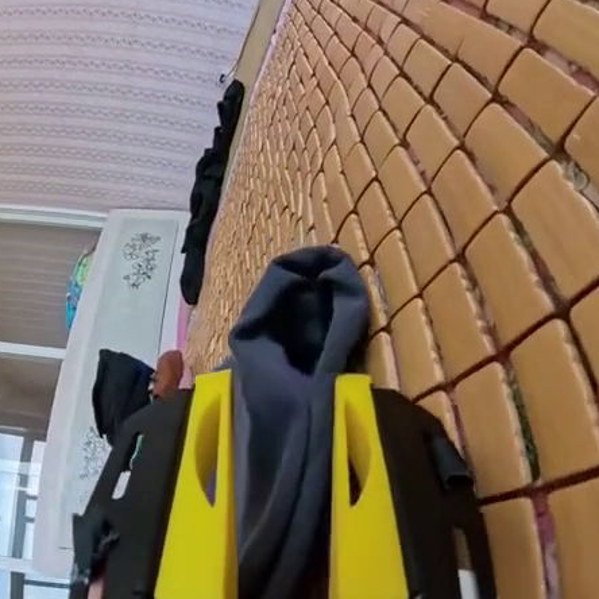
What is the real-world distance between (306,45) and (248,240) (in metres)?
0.285

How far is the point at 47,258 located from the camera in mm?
2016

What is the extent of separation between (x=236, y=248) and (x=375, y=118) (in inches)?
18.86

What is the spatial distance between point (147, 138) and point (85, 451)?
157.3 cm

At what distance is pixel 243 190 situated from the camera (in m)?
0.693

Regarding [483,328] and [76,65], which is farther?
[76,65]

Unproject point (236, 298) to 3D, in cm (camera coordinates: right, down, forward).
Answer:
(-9.9, -0.2, 59.4)

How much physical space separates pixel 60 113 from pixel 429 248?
7.158 feet

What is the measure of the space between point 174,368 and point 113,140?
145.7 cm

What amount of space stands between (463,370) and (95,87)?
211.2 cm

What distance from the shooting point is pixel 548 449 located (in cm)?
8.2

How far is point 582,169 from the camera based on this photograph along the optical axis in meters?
0.088

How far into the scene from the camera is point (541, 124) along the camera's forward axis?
0.102 metres

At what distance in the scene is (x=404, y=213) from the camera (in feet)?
0.575

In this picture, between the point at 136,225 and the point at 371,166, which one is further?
the point at 136,225

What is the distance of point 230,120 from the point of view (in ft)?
3.702

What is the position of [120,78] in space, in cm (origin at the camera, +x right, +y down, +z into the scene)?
(-84.3, -111.3, 159.1)

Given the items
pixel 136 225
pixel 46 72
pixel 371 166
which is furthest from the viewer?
pixel 136 225

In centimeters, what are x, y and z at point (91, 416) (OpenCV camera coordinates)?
(-87.6, 45.9, 137.5)

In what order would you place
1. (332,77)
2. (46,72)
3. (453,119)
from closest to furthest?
(453,119)
(332,77)
(46,72)

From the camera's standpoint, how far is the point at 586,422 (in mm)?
74

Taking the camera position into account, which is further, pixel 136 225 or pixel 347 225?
pixel 136 225

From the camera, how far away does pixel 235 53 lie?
1.595 meters
